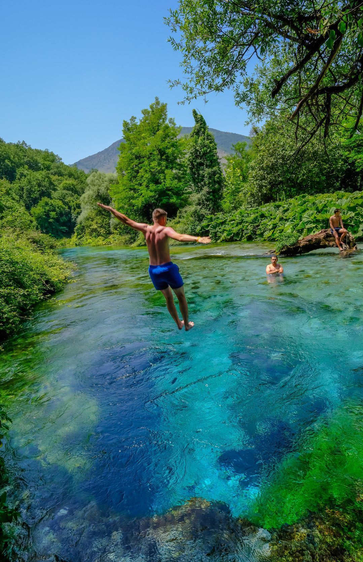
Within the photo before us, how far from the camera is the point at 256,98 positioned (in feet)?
31.9

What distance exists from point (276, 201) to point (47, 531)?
29185 millimetres

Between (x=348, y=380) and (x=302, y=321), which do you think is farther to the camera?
(x=302, y=321)

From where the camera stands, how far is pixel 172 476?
393cm

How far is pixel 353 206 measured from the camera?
59.4 ft

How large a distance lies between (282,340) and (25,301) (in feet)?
30.7

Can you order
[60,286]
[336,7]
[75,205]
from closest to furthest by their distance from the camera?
1. [336,7]
2. [60,286]
3. [75,205]

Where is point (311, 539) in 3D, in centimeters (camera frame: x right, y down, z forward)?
(116, 230, 281)

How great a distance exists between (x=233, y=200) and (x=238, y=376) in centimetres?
3309

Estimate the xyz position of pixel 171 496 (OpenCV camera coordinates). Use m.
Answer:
(-0.12, 2.50, 3.61)

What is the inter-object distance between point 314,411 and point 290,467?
1.22 meters

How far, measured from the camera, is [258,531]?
3.02 metres

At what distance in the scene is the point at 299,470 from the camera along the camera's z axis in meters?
3.64

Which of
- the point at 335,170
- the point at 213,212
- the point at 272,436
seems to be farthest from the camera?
the point at 213,212

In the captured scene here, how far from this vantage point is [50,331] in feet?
31.5

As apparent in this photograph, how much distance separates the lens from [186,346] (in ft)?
25.5

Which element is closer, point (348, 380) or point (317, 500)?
point (317, 500)

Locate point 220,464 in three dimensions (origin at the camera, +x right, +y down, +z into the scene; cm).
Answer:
(49, 234, 399)

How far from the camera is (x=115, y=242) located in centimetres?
4773

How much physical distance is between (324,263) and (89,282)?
12084 millimetres

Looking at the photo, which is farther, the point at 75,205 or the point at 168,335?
the point at 75,205

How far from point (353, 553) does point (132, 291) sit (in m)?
12.1

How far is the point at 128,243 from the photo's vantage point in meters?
44.0
